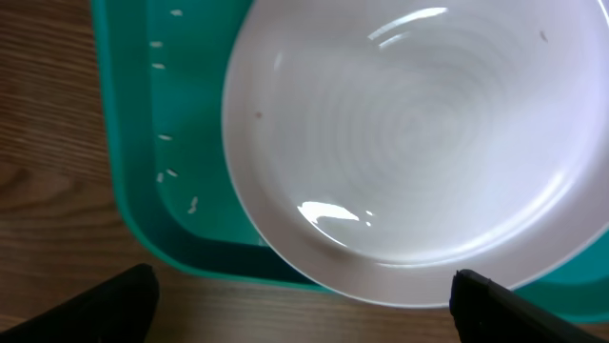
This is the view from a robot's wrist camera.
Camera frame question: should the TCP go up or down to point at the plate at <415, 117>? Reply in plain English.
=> In image space, the end effector points at the plate at <415, 117> after moving up.
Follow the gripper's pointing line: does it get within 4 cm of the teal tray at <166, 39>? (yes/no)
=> No.
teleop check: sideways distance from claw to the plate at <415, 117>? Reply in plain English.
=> The side-to-side move that centers the gripper on the plate at <415, 117> is 5.3 cm to the right.
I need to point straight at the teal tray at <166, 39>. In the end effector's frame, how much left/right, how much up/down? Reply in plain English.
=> To center the teal tray at <166, 39> on the tool axis, the gripper moves 6.3 cm to the left and 6.5 cm up.
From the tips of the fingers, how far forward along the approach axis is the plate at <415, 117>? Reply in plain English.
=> The along-axis distance from the fingertips to the plate at <415, 117> works out to 7.3 cm.
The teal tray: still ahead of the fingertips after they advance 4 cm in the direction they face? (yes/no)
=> Yes.
